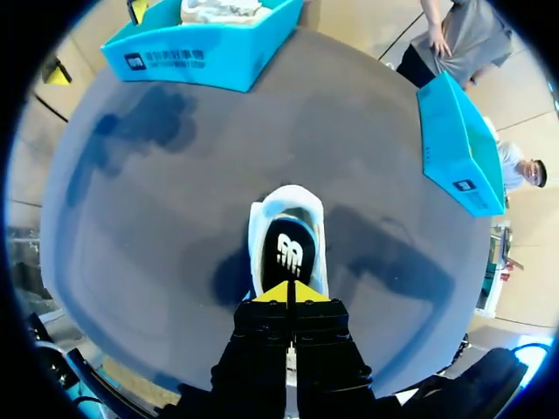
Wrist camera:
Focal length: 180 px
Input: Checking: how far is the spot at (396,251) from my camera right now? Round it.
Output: Estimated at 31 cm.
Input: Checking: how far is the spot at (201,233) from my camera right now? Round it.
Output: Estimated at 24 cm.
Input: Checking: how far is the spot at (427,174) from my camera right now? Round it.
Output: Estimated at 33 cm.
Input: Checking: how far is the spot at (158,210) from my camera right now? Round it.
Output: Estimated at 23 cm.
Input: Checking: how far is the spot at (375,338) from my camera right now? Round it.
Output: Estimated at 29 cm.
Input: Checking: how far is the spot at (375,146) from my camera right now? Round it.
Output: Estimated at 31 cm.
